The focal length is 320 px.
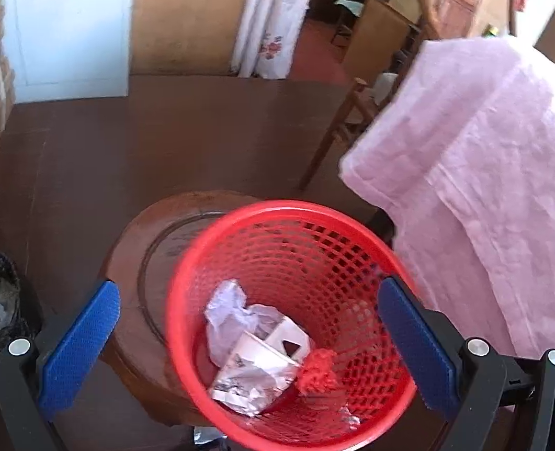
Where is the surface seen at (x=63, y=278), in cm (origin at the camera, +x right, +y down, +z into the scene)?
(-53.2, 15.0, 67.4)

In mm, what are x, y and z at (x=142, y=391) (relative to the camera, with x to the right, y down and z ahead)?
(-159, 210, 334)

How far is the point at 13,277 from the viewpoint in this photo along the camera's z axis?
0.455 meters

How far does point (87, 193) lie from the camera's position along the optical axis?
0.823 meters

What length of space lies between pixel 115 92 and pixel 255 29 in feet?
2.472

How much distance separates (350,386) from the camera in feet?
0.938

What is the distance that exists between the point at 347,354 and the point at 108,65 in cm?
119.8

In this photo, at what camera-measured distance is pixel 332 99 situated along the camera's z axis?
156.2 centimetres

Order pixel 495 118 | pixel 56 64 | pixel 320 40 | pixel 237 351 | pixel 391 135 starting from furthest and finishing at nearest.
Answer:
pixel 320 40
pixel 56 64
pixel 391 135
pixel 237 351
pixel 495 118

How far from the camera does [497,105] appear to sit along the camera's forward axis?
0.754ft

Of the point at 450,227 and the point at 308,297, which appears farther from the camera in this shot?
the point at 308,297

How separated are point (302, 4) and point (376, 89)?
945mm

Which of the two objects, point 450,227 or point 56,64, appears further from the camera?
point 56,64

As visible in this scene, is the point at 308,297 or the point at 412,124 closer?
the point at 412,124

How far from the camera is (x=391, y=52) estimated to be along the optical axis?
69.75 inches

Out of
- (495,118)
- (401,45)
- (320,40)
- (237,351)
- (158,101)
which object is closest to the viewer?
(495,118)

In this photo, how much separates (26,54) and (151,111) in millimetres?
559

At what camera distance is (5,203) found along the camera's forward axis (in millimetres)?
694

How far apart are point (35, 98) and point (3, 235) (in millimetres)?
630

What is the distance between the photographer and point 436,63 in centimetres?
29.4

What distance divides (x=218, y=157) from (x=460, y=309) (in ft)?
3.051

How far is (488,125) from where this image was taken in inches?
9.43

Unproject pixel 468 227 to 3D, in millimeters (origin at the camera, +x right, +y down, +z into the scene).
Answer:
(185, 7, 273)
